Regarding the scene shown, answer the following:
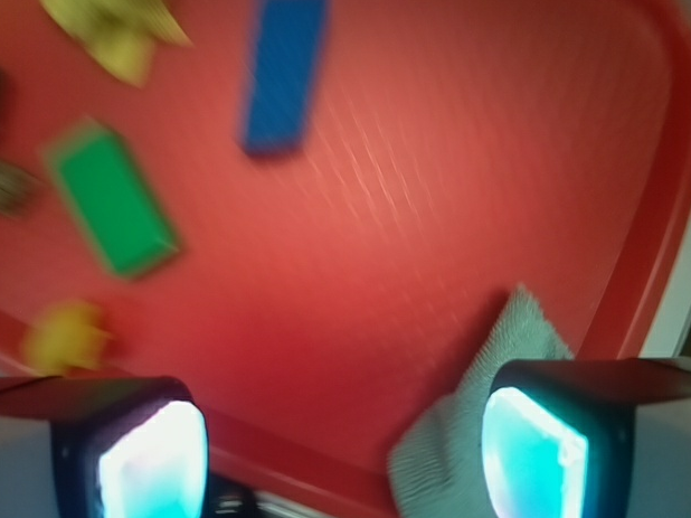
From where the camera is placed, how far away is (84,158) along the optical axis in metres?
0.166

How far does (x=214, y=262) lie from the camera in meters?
0.180

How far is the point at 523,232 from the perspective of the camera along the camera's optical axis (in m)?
0.188

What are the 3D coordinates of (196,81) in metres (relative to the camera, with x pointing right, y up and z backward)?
(-0.074, 0.089, -0.178)

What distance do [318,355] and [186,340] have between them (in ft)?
0.219

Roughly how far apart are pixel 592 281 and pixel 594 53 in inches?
4.76

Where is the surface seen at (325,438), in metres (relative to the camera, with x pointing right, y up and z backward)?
(-0.010, -0.091, -0.184)

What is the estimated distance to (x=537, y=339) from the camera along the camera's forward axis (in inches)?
6.98

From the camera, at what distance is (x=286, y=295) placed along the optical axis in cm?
18.2

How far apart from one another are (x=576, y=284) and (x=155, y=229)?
210mm

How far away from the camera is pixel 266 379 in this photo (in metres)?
0.182

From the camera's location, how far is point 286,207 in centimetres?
18.2

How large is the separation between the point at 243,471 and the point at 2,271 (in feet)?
0.532

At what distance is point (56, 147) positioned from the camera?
0.571ft

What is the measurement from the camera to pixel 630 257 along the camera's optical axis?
17.8 centimetres

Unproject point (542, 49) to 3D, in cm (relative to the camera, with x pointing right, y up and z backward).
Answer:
(10.3, 10.9, -18.8)

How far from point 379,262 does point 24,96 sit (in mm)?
207

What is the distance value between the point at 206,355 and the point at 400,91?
0.538ft
